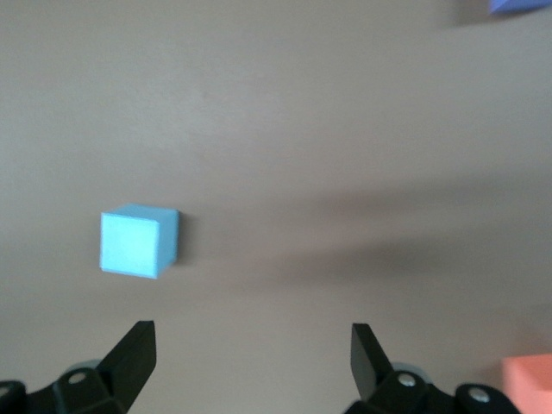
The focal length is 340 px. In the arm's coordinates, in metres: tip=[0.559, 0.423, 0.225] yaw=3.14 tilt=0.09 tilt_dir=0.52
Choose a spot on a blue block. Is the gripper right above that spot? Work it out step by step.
Blue block: pixel (136, 241)
Spot straight below the gripper: (283, 227)
Gap right in the picture ≈ -0.145 m
Gap up in the picture ≈ 0.000 m
Picture right, in the arm's axes = (cos(yaw), sin(yaw)) = (cos(3.14), sin(3.14)) = (-1.000, 0.002)
Picture up, in the arm's axes = (-sin(yaw), cos(yaw)) = (-0.002, -1.000)
Move = gap right * picture right + gap up * picture up = -0.145 * (-1.000, 0.002) + 0.000 * (-0.002, -1.000) = (0.145, 0.000) m
New position = tip + move = (0.559, 0.423) + (0.145, 0.000) = (0.704, 0.423) m
Length of the move = sqrt(0.145^2 + 0.000^2) = 0.145 m
Lined up (within 0.02 m)? 0.145 >= 0.02, so no
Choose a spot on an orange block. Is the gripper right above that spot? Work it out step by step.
Orange block: pixel (527, 384)
Spot straight below the gripper: (283, 227)
Gap right in the picture ≈ 0.278 m
Gap up in the picture ≈ -0.177 m
Picture right, in the arm's axes = (cos(yaw), sin(yaw)) = (cos(3.14), sin(3.14)) = (-1.000, 0.002)
Picture up, in the arm's axes = (-sin(yaw), cos(yaw)) = (-0.002, -1.000)
Move = gap right * picture right + gap up * picture up = 0.278 * (-1.000, 0.002) + (-0.177) * (-0.002, -1.000) = (-0.278, 0.178) m
New position = tip + move = (0.559, 0.423) + (-0.278, 0.178) = (0.281, 0.601) m
Length of the move = sqrt((-0.278)^2 + 0.178^2) = 0.330 m
Lined up (within 0.02 m)? 0.330 >= 0.02, so no
